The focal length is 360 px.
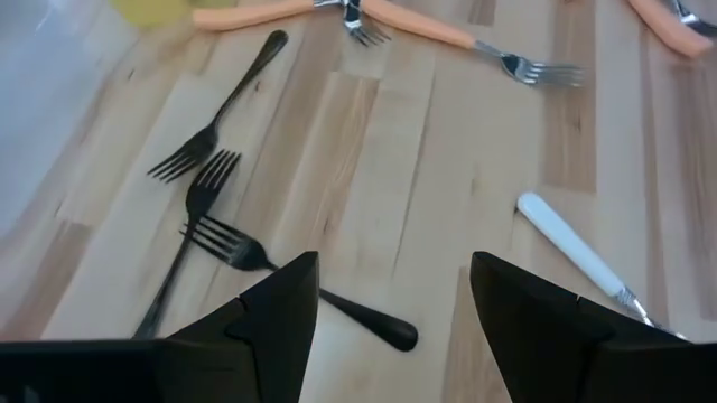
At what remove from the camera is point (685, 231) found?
0.251m

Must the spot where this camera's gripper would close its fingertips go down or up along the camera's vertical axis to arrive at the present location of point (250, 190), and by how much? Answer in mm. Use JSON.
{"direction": "up", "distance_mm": 30}

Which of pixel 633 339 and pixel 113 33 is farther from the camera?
pixel 113 33

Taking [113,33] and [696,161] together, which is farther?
[113,33]

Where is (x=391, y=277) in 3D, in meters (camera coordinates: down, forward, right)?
(0.049, 0.247, 0.020)

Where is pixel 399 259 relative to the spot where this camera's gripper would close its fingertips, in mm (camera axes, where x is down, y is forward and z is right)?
(18, 142, 16)

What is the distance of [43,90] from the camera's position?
316mm

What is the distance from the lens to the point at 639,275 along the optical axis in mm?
240

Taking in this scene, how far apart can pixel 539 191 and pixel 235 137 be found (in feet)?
0.783

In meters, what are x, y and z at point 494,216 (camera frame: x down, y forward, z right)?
(0.008, 0.261, 0.095)

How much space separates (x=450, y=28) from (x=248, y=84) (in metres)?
0.184

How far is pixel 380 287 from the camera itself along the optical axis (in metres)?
0.245

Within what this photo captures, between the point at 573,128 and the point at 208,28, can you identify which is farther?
the point at 208,28

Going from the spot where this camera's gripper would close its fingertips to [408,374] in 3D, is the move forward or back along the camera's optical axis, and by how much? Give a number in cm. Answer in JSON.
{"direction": "forward", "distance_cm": 11.5}

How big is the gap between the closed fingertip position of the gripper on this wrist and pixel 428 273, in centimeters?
14.4

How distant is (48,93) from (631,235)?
1.579 feet

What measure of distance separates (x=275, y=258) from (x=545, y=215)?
19.2 cm

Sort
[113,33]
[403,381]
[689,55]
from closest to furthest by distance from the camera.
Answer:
[403,381] < [689,55] < [113,33]

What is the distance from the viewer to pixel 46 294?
0.250 meters

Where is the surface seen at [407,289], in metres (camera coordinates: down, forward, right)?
(0.057, 0.244, 0.030)

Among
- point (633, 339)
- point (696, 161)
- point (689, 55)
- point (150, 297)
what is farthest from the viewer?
point (689, 55)

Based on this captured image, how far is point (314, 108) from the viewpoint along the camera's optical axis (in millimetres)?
301

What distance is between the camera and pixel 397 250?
254 mm

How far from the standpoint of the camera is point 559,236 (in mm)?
249

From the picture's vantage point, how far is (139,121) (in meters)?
0.302

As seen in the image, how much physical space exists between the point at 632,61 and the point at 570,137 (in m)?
0.102

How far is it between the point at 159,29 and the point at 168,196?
17.9cm
